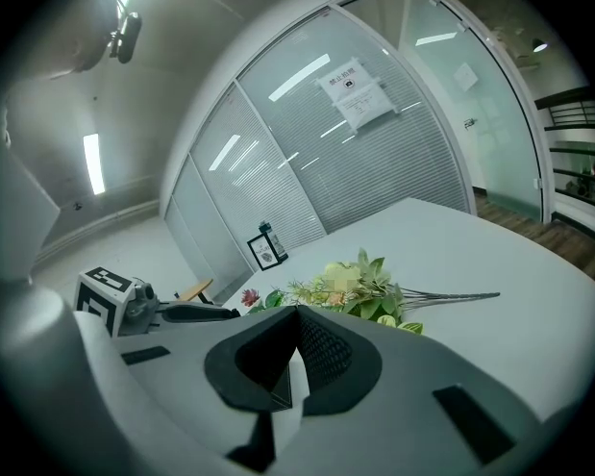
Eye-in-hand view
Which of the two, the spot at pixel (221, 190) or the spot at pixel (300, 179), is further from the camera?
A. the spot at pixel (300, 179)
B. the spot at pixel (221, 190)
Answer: B. the spot at pixel (221, 190)
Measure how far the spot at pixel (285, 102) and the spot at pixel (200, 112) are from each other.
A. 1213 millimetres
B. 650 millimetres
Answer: A. 1213 millimetres
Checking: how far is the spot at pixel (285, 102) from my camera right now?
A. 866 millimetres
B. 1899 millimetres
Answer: A. 866 millimetres
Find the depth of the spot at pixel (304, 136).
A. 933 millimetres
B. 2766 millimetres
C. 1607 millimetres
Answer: A. 933 millimetres
